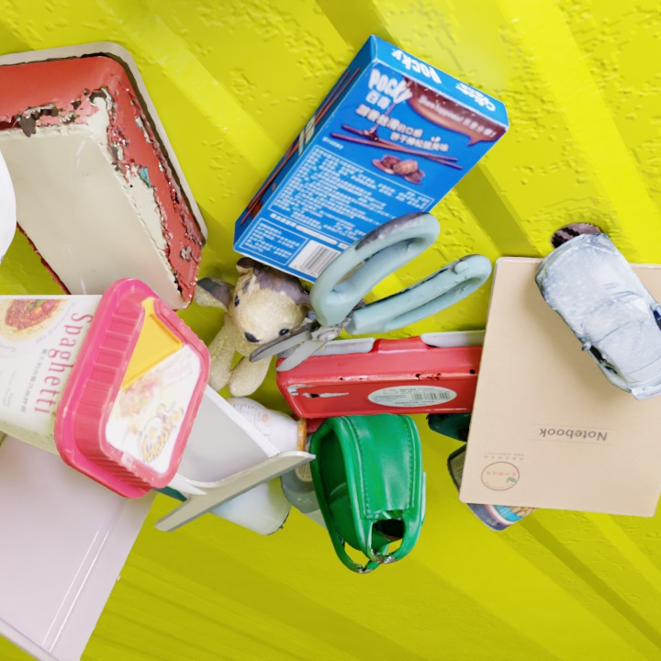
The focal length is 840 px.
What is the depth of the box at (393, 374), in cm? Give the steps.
Edges: (276, 378), (479, 369)
Actual size ≈ 16.0 cm
Apparent size = √((479 - 276)² + (378 - 369)²) = 203 px
Depth = focal length × actual size / apparent size = 840 × 16.0 / 203 = 66.2 cm
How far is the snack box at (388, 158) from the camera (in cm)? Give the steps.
Edges: (445, 73), (296, 276)
Actual size ≈ 14.4 cm
Apparent size = √((445 - 296)² + (276 - 73)²) = 252 px
Depth = focal length × actual size / apparent size = 840 × 14.4 / 252 = 48.0 cm
